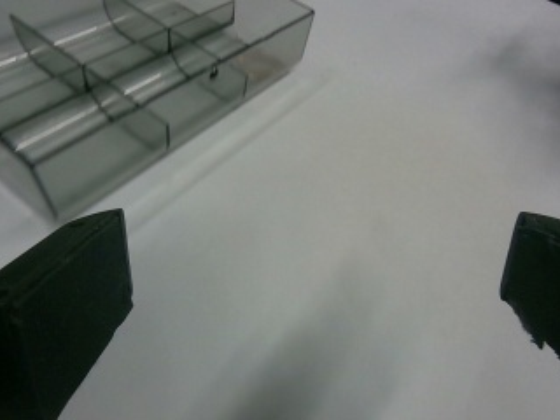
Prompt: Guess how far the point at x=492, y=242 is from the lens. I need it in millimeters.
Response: I'd say 206 millimeters.

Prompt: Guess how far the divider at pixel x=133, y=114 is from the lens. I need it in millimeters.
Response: I'd say 157 millimeters.

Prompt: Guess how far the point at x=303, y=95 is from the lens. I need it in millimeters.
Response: I'd say 253 millimeters.

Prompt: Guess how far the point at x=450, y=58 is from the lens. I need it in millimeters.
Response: I'd say 315 millimeters.

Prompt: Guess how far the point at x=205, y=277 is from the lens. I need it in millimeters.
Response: I'd say 166 millimeters.

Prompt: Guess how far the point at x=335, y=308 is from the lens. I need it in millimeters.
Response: I'd say 168 millimeters.

